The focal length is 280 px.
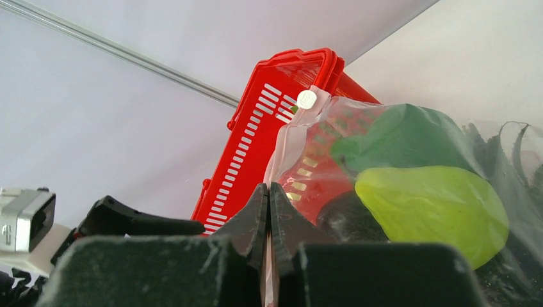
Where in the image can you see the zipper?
[282,144]

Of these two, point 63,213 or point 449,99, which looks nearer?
point 449,99

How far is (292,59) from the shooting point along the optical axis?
0.436 meters

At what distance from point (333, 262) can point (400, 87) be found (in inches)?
22.66

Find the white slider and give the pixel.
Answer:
[307,99]

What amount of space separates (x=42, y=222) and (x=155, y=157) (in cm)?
64.6

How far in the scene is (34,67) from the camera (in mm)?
760

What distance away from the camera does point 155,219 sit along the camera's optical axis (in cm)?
33.7

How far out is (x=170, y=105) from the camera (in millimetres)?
903

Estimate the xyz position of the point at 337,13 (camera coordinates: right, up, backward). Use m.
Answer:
(0.149, 0.323, -0.625)

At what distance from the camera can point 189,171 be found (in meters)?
0.911

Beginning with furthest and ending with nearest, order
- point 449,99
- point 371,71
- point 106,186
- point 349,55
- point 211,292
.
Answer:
point 106,186 > point 349,55 > point 371,71 > point 449,99 > point 211,292

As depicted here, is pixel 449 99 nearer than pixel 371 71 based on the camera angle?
Yes

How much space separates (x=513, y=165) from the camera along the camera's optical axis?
311 mm

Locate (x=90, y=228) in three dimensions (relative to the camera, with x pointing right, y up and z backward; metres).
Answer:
(-0.190, -0.076, -0.287)

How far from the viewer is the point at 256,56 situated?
789 millimetres

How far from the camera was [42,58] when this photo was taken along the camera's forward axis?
0.769 metres

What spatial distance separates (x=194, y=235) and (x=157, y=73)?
71.1 centimetres

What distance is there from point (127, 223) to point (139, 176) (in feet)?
1.897
